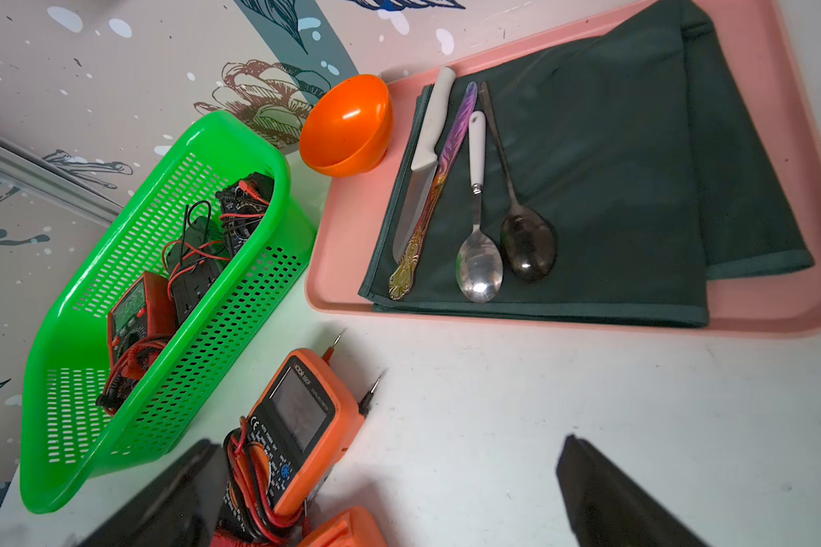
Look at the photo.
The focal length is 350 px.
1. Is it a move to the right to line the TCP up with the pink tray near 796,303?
Yes.
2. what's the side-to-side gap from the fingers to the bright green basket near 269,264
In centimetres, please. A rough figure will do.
12 centimetres left.
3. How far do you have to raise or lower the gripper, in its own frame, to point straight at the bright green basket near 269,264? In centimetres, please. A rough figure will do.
7 centimetres down.
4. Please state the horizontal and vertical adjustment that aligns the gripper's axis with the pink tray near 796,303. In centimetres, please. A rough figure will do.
22 centimetres right, 2 centimetres down.
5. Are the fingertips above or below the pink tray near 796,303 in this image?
Below.
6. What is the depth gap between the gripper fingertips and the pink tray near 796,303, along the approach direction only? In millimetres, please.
101 millimetres.
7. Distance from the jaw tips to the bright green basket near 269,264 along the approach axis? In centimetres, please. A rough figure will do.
24 centimetres.
